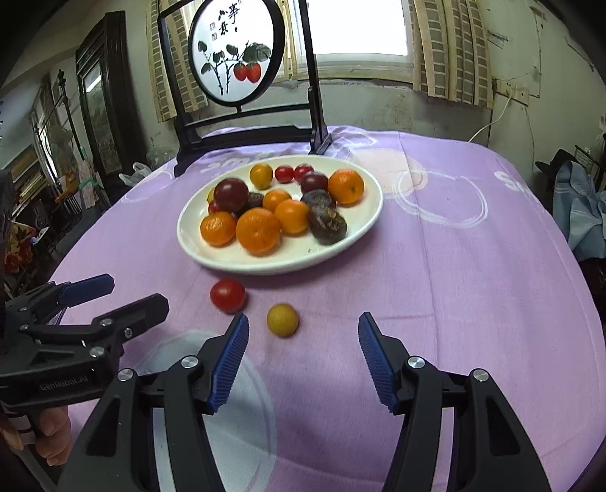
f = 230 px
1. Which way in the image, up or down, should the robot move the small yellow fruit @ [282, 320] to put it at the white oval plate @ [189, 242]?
Up.
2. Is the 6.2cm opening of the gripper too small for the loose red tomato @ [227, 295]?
No.
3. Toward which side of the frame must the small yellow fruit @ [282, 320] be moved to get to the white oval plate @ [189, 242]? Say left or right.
Left.
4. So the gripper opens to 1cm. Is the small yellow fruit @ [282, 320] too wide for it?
Yes.
